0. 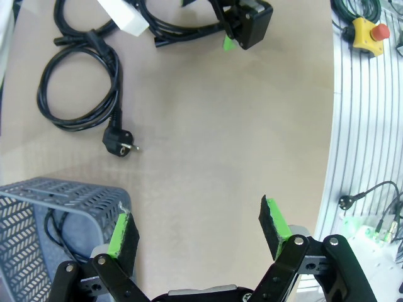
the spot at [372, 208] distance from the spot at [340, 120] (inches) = 10
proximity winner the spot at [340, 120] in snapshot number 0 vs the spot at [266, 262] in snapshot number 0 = spot at [266, 262] in snapshot number 0
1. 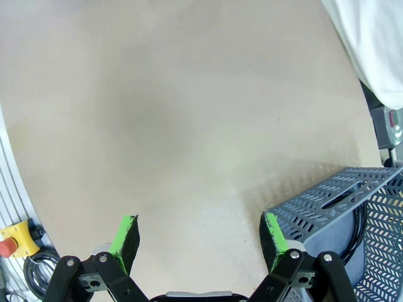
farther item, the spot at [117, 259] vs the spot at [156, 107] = spot at [156, 107]
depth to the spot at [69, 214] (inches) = 11
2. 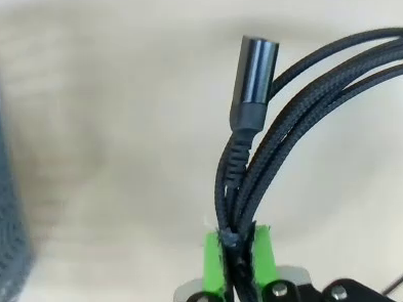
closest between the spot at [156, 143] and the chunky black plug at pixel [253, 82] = chunky black plug at pixel [253, 82]
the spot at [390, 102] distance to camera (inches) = 10
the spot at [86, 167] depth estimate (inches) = 11
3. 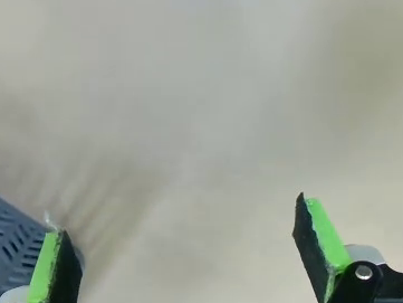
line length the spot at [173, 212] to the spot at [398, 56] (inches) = 9
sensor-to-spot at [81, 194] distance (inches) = 12
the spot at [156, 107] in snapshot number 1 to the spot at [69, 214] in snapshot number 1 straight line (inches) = 8
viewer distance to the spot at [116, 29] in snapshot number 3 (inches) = 11
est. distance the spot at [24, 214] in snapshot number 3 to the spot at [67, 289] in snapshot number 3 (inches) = 9
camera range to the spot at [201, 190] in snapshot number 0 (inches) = 13
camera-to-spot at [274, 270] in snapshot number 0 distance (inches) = 3
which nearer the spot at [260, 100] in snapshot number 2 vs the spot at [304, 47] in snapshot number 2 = spot at [260, 100] in snapshot number 2
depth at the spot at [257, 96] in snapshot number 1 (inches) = 12
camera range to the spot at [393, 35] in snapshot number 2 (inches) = 9
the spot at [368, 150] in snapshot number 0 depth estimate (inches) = 18
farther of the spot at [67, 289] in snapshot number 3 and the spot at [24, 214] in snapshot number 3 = spot at [24, 214] in snapshot number 3
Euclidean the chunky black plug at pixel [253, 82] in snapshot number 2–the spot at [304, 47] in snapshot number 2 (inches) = 6
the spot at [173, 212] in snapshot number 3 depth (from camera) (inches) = 13
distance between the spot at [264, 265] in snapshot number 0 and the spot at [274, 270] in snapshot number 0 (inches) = 12
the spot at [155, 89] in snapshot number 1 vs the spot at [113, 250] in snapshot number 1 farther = spot at [155, 89] in snapshot number 1
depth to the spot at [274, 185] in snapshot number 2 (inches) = 11
